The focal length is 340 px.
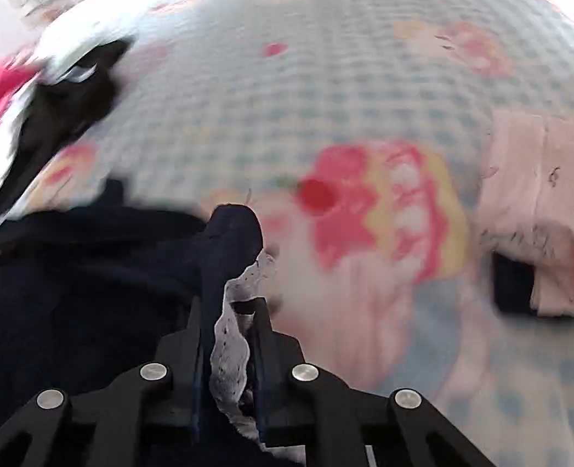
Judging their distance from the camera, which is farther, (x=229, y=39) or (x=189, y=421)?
(x=229, y=39)

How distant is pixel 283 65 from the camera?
13.62 inches

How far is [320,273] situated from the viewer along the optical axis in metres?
0.196

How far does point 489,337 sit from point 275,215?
0.155 m

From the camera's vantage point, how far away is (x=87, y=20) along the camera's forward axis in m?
0.806

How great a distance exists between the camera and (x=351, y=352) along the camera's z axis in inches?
6.34

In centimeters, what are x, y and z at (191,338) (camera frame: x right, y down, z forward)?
(-2.8, 3.2, 9.5)

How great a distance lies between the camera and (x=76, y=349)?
0.174 m

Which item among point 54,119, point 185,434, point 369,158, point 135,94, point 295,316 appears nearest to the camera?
point 185,434

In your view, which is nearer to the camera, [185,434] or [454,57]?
[185,434]

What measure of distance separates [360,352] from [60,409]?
0.449ft

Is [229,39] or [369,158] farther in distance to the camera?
[229,39]

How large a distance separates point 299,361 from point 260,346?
1.3cm

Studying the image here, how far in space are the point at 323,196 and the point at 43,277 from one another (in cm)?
20.9

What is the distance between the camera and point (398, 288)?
0.581ft

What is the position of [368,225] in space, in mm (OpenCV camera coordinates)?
(52, -5, 209)

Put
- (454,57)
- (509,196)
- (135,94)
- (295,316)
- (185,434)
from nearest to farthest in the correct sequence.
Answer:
1. (185,434)
2. (509,196)
3. (295,316)
4. (454,57)
5. (135,94)

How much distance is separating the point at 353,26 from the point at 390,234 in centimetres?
32.1

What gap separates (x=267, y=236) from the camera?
22.0cm

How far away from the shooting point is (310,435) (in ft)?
0.235

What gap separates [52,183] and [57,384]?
0.859 feet

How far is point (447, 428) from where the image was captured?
0.065 metres

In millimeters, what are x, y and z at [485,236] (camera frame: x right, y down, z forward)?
(100, 2, 148)
